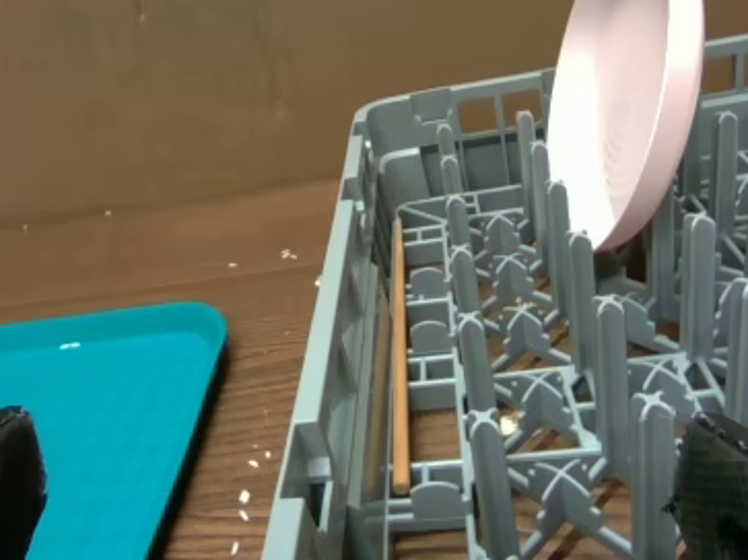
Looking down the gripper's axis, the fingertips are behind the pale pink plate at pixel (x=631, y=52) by 12.2 inches.
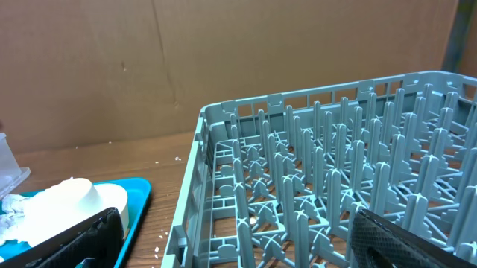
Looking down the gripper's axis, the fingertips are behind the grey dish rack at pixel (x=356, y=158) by 8.0 inches.
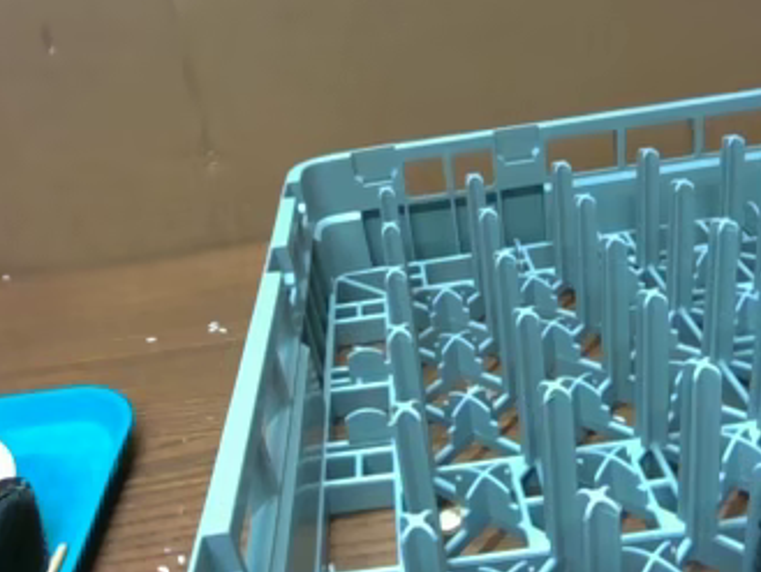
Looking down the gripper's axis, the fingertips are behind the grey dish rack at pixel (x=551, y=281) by 14.8 inches.
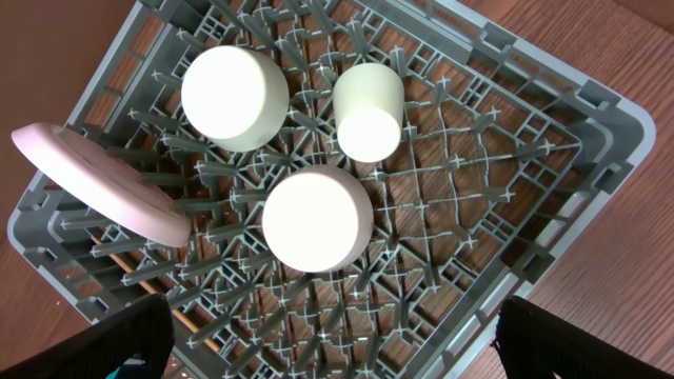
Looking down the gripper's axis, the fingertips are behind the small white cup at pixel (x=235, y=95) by 11.4 inches.
